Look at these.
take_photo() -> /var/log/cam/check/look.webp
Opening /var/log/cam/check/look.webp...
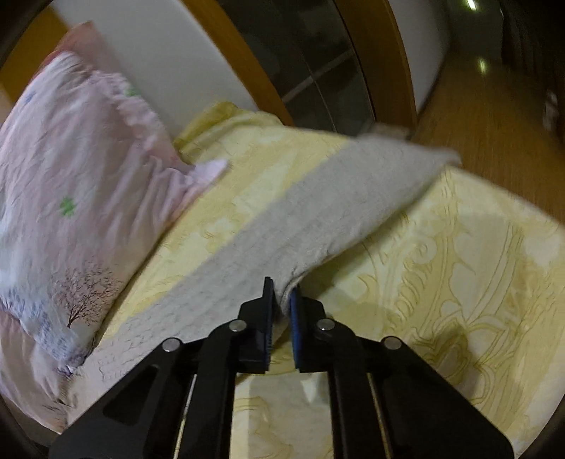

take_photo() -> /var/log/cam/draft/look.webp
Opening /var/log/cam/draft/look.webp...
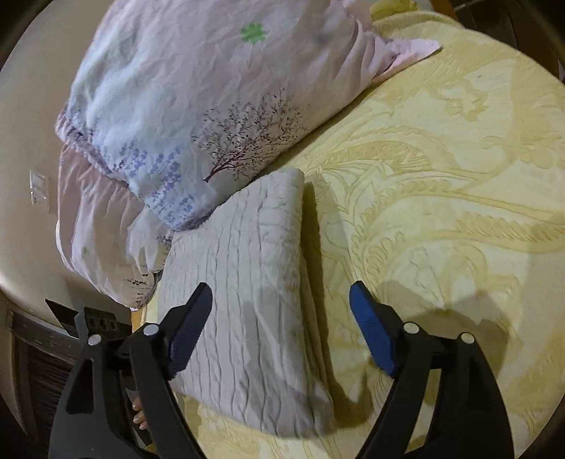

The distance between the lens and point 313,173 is 7.9 inches.
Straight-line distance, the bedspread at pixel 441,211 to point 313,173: 4.9 inches.
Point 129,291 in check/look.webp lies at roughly 8.7 inches from the camera.
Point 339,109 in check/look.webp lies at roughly 39.8 inches from the camera.
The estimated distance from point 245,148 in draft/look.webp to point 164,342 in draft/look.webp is 7.8 inches.
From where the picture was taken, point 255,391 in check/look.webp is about 4.1 inches away.
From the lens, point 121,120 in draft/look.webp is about 7.5 inches away.
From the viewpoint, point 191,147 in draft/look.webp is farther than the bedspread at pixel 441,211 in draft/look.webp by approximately 4.1 inches.
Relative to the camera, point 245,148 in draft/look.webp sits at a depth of 8.5 inches.
